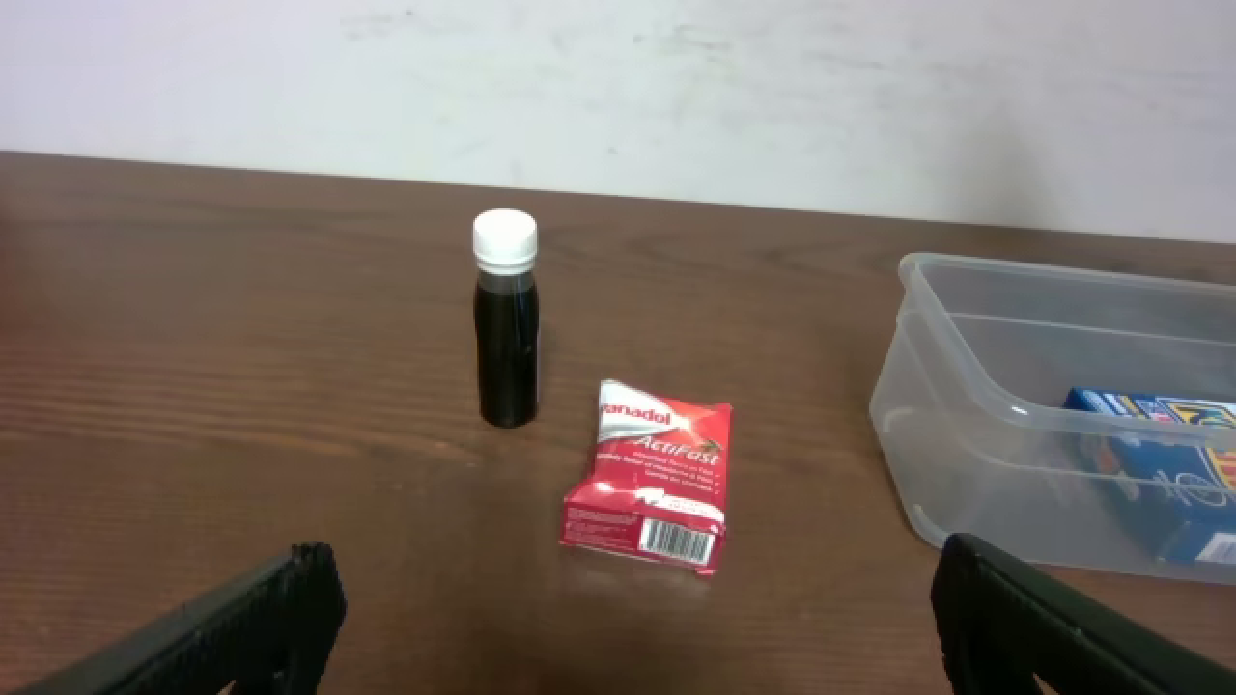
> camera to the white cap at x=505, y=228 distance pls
~28.9 centimeters
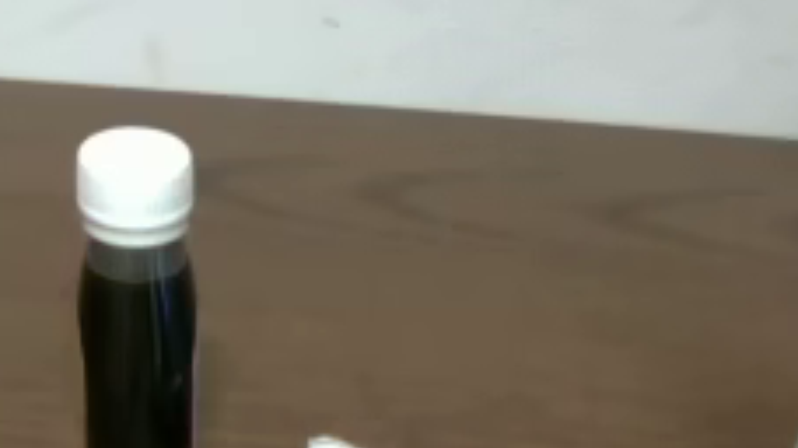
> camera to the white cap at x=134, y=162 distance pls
~28.9 centimeters
